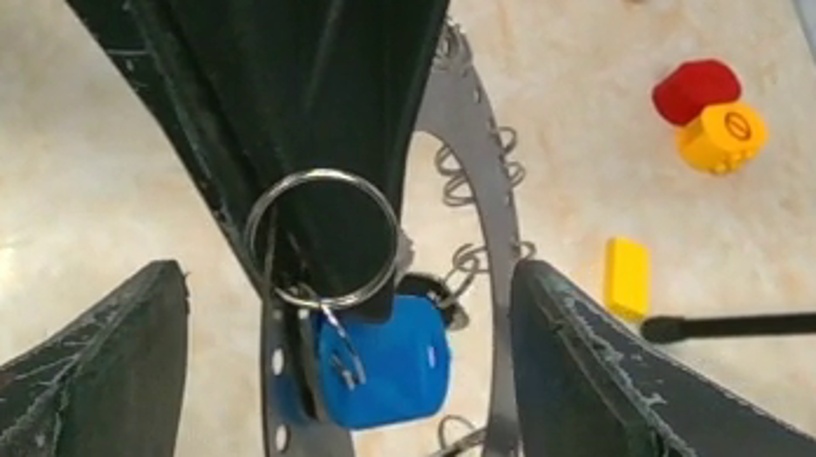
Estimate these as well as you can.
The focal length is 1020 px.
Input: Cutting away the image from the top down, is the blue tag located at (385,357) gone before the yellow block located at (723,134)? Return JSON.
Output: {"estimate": "no"}
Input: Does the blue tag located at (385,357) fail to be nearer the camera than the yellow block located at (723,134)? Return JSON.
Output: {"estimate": "no"}
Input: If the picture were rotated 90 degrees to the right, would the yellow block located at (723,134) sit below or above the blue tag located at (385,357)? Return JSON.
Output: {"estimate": "below"}
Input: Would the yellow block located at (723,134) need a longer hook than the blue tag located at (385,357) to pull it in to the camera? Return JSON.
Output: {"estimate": "yes"}
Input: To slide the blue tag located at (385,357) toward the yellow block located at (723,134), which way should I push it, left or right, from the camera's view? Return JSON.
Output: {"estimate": "right"}
